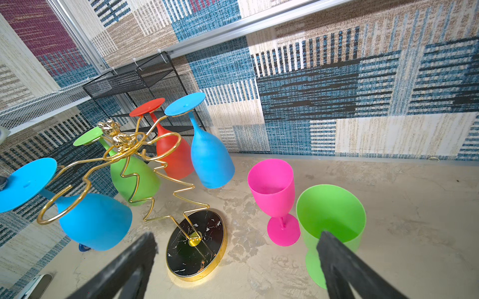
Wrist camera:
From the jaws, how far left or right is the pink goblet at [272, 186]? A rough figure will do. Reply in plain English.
Measured sideways from the fingers, the position of the pink goblet at [272, 186] is 8 cm to the right.
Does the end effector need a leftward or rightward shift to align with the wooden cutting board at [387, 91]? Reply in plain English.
I can't tell, because I don't see any wooden cutting board.
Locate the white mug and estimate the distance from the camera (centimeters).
I don't see the white mug anywhere in the frame.
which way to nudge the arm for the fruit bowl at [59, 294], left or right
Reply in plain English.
I can't spot any fruit bowl.
